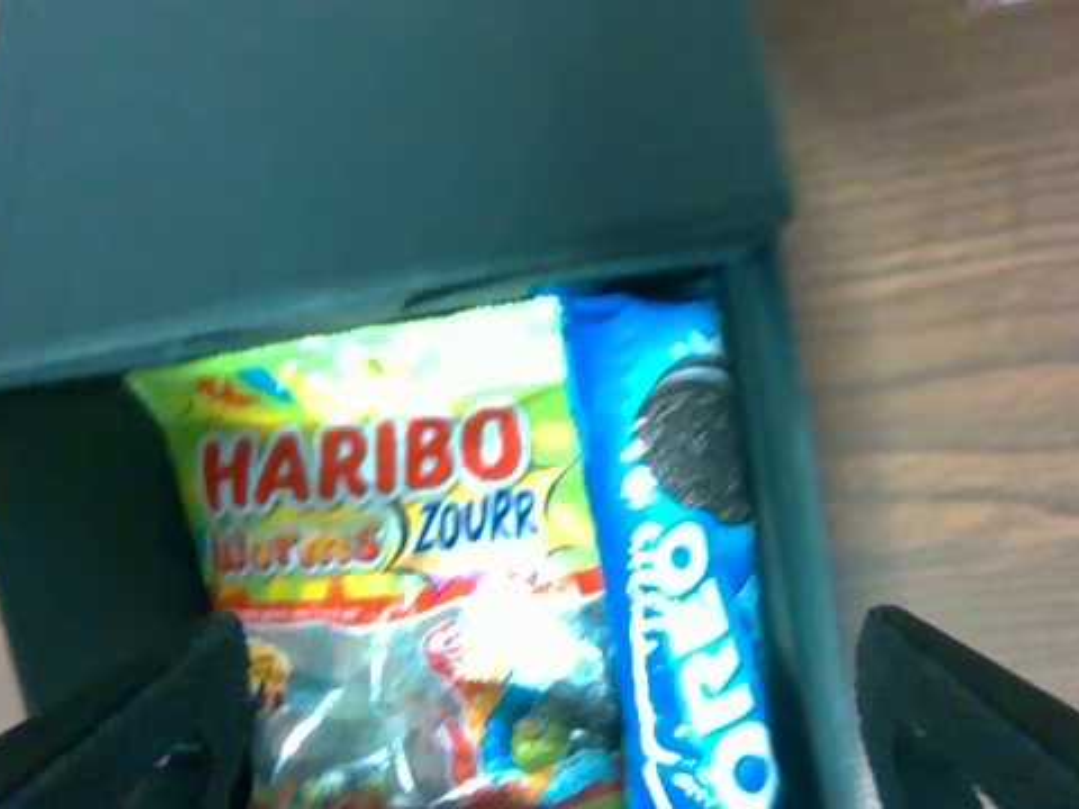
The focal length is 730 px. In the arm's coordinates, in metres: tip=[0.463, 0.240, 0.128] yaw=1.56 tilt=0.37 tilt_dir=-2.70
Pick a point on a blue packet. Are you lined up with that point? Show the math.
Blue packet: pixel (671, 502)
Where the gripper would land: (604, 505)
Error right in the image ~ 0.016 m
Error up in the image ~ 0.002 m
Image right, in the arm's axes = (cos(yaw), sin(yaw)) = (cos(1.56), sin(1.56)) = (0.011, 1.000)
Image up, in the arm's axes = (-sin(yaw), cos(yaw)) = (-1.000, 0.011)
Move = error right * image right + error up * image up = 0.016 * (0.011, 1.000) + 0.002 * (-1.000, 0.011) = (-0.002, 0.016) m
Target = tip + move = (0.463, 0.240) + (-0.002, 0.016) = (0.461, 0.256) m
Distance to move = sqrt((-0.002)**2 + 0.016**2) = 0.016 m
Lined up (within 0.02 m)? 0.016 < 0.02, so yes
